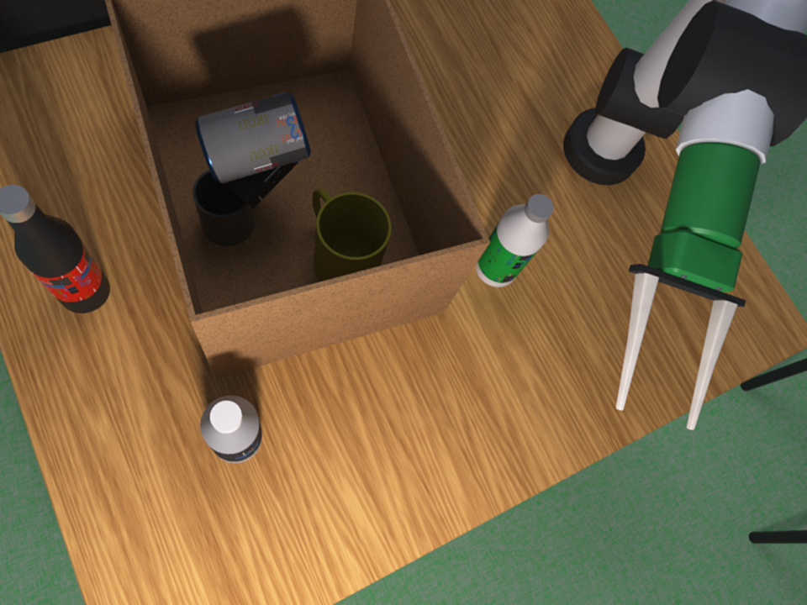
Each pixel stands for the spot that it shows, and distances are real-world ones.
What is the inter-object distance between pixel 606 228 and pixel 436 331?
30.3 cm

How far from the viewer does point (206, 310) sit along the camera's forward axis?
2.732 ft

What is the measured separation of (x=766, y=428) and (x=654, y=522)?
1.357ft

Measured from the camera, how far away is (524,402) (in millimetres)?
860

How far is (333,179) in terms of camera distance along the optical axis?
923 millimetres

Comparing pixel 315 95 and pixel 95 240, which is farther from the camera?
pixel 315 95

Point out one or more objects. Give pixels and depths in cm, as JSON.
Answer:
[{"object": "mug", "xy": [348, 234], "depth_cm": 89.0}]

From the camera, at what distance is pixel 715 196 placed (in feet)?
1.700

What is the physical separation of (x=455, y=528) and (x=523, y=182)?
1.601 feet

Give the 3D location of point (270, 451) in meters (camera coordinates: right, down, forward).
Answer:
(-0.157, 0.176, 0.790)

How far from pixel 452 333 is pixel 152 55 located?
51.3 cm

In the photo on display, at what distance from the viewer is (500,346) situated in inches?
34.67

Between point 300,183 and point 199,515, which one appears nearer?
point 199,515

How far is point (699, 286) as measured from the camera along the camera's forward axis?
53.7cm

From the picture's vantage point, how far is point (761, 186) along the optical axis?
200.3 cm

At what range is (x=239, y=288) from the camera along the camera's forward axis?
849mm

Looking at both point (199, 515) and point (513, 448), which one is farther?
point (513, 448)

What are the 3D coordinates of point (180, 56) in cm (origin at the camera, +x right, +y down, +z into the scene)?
(-28.3, -31.1, 85.0)
